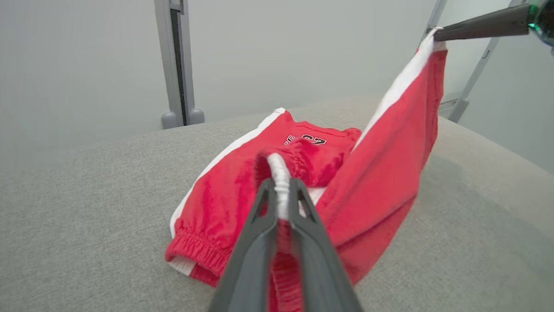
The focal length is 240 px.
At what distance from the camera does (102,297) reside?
164mm

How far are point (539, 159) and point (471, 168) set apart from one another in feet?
2.52

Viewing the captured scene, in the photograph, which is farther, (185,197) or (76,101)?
(76,101)

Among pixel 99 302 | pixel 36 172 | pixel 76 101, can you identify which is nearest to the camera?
pixel 99 302

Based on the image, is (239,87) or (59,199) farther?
(239,87)

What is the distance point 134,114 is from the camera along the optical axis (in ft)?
2.04

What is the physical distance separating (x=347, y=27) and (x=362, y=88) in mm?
286

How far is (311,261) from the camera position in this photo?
0.222 ft

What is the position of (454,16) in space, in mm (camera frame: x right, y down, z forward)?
(774, -613, 1037)

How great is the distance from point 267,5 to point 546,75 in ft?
3.16

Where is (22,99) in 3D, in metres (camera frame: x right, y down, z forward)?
(-0.502, -0.113, 0.488)

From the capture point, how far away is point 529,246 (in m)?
0.25

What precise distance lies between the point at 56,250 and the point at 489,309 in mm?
362

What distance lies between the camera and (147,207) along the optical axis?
0.764ft

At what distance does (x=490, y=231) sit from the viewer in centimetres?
26.4

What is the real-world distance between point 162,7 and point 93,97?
0.810ft

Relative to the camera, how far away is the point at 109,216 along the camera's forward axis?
0.719 feet

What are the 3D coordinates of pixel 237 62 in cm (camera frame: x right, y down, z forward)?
(-10.6, -25.7, 69.4)

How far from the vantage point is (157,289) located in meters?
0.17

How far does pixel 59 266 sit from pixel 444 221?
361 mm

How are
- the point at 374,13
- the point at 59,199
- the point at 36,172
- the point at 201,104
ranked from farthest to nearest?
the point at 374,13 > the point at 201,104 > the point at 36,172 > the point at 59,199

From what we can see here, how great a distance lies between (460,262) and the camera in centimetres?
22.4

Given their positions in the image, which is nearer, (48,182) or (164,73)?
(48,182)
